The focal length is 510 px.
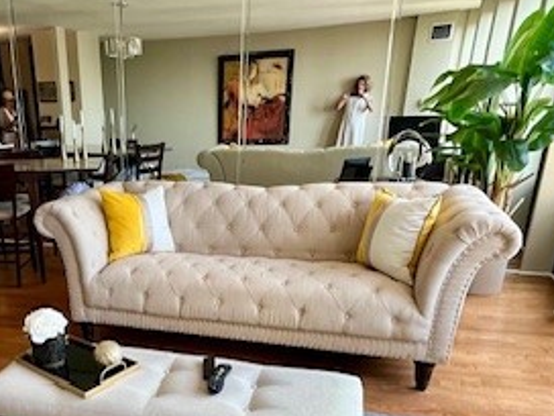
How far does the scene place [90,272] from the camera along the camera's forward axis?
262cm

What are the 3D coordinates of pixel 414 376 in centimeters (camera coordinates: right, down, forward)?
(62, 83, 265)

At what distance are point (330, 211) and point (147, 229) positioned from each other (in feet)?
3.35

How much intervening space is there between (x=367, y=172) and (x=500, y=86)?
1.15m

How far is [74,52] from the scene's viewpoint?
6.20m

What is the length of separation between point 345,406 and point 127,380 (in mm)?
659

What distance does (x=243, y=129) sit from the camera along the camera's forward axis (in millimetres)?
5344

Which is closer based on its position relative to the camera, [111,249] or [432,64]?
[111,249]

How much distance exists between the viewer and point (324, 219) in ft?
9.97

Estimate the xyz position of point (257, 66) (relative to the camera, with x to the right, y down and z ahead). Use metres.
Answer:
(-0.29, -1.37, 5.68)

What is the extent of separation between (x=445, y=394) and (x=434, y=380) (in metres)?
0.13

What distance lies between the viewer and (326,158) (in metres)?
4.32

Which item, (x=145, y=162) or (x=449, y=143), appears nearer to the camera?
(x=449, y=143)

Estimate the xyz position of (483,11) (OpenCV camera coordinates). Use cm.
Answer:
(160, -158, 546)

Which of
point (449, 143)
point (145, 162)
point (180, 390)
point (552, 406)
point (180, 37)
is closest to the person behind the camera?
point (180, 390)

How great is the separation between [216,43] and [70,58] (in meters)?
1.75

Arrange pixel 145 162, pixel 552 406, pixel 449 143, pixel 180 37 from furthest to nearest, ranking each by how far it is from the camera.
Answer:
pixel 180 37
pixel 145 162
pixel 449 143
pixel 552 406

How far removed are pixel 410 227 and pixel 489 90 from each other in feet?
3.65

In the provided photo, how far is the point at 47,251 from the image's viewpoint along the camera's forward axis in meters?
4.51

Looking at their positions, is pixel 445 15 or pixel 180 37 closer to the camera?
pixel 445 15

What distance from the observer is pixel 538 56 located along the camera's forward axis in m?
3.41

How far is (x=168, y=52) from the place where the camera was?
253 inches

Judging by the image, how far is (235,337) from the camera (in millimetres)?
2541
